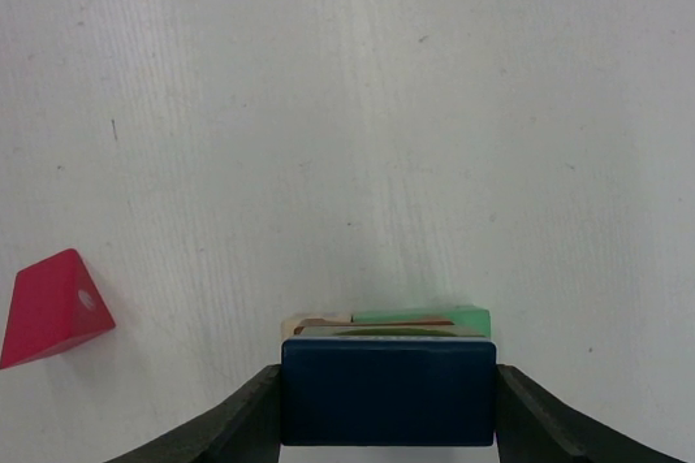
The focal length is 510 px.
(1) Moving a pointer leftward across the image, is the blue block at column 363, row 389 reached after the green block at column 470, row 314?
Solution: yes
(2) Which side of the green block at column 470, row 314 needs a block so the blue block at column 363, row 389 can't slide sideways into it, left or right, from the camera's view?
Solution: left
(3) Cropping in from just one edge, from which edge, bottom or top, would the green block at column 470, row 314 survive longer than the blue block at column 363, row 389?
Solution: bottom
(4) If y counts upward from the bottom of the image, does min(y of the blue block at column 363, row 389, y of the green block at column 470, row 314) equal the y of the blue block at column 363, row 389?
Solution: yes
